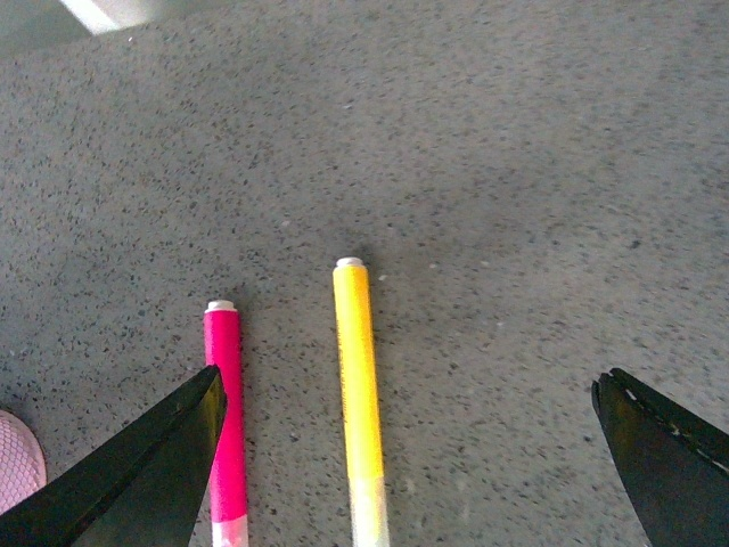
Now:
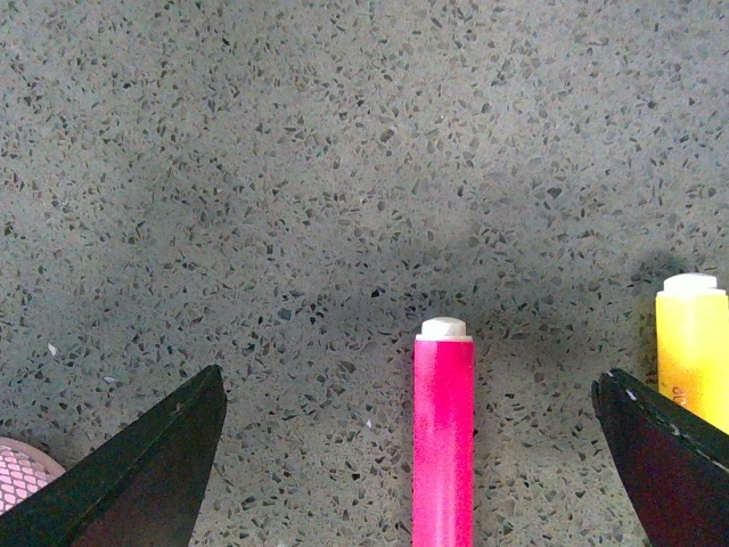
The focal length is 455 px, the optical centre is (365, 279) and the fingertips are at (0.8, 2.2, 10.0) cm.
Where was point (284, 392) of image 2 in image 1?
[142, 357]
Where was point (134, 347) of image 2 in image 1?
[59, 343]
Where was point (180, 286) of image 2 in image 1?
[83, 305]
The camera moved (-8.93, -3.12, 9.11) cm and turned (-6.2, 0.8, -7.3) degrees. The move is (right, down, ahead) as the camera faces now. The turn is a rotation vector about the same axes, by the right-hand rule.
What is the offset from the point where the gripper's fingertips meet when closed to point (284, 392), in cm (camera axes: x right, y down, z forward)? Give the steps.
In image 1: (142, 357)
Lens distortion: small
Without the rotation = (142, 357) rotated by (6.2, -0.8, 7.3) degrees = (131, 278)
Shift in x = 131 − 284 = -153 px
Pixels from centre = 131 − 365 = -234 px
Depth = (focal length × move right − pixels from centre × move ahead) / shift = (455 × (-8.93) − (-234) × 9.11) / (-153) = (-4063.15 − (-2131.74)) / (-153) = -1931.41 / (-153) = 12.6 cm
Right of the camera = (x − centre x) × depth / focal length = (284 − 365) × 12.6 / 455 = -2.2 cm
Down from the camera = (y − centre y) × depth / focal length = (392 − 279) × 12.6 / 455 = 3.1 cm
Offset = (right, down, depth) − fingertips = (-2.2, 3.1, 12.6) − (0.8, 2.2, 10.0) = (-3.0, 0.9, 2.6) cm
Between the fingers? no
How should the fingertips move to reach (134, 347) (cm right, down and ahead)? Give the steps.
In image 1: (59, 343)
Lens distortion: small
Without the rotation = (59, 343) rotated by (6.2, -0.8, 7.3) degrees = (49, 254)
Shift in y = 254 − 347 = -93 px
Pixels from centre = 254 − 279 = -25 px
Depth = (focal length × move down − pixels from centre × move ahead) / shift = (455 × (-3.12) − (-25) × 9.11) / (-93) = (-1419.6 − (-227.75)) / (-93) = -1191.85 / (-93) = 12.8 cm
Right of the camera = (x − centre x) × depth / focal length = (134 − 365) × 12.8 / 455 = -6.5 cm
Down from the camera = (y − centre y) × depth / focal length = (347 − 279) × 12.8 / 455 = 1.9 cm
Offset = (right, down, depth) − fingertips = (-6.5, 1.9, 12.8) − (0.8, 2.2, 10.0) = (-7.3, -0.3, 2.8) cm
Between the fingers? no
